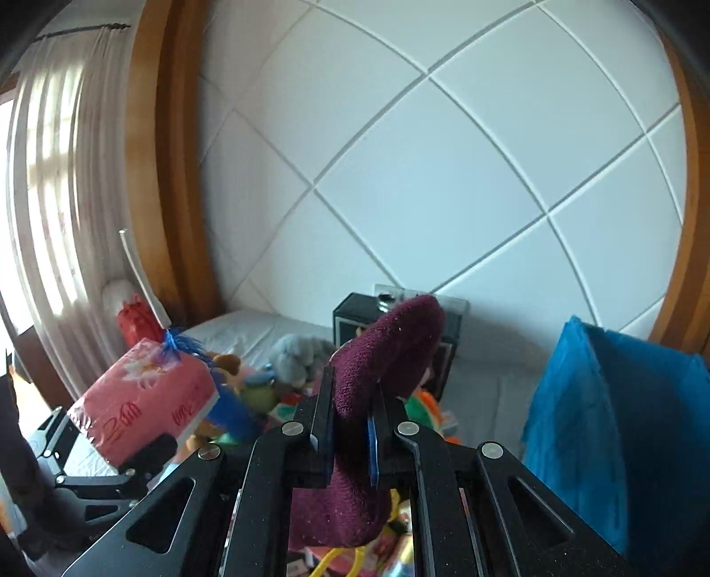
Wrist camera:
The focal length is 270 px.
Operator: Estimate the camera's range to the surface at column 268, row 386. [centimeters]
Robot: About 46.8 cm from the camera.
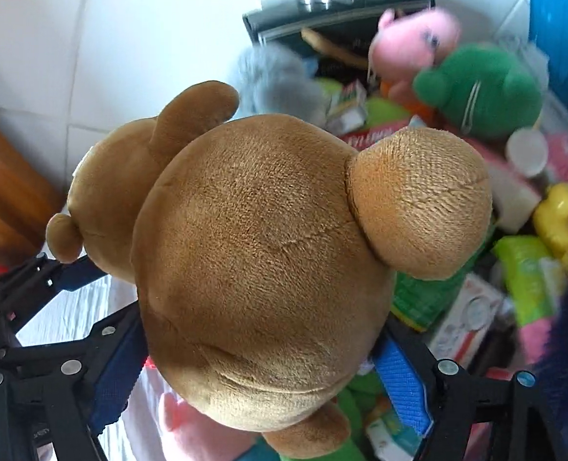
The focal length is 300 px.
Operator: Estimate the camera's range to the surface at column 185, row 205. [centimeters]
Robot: About 8.6 cm from the camera.
